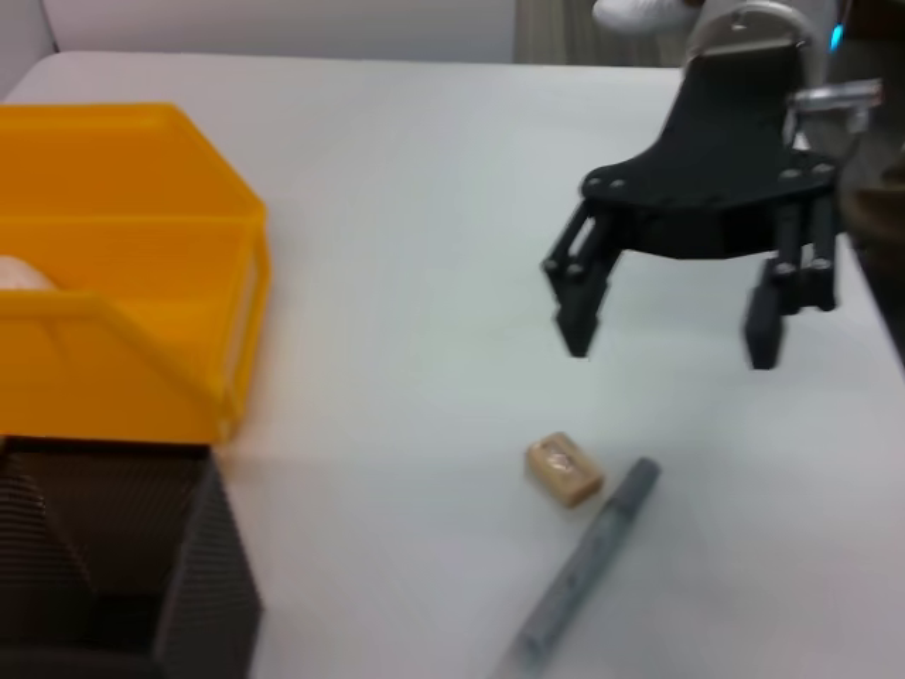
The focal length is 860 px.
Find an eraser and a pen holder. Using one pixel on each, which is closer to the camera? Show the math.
Eraser: pixel (564, 471), depth ~ 40.1 cm
Pen holder: pixel (115, 567), depth ~ 34.7 cm
Comparison: 34.7 < 40.1
Closer to the camera: pen holder
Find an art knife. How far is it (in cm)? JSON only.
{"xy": [580, 567], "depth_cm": 36.5}
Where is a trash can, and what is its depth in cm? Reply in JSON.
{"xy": [129, 283], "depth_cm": 48.6}
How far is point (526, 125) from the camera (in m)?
0.642
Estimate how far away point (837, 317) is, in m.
0.492
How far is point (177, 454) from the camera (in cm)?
29.0
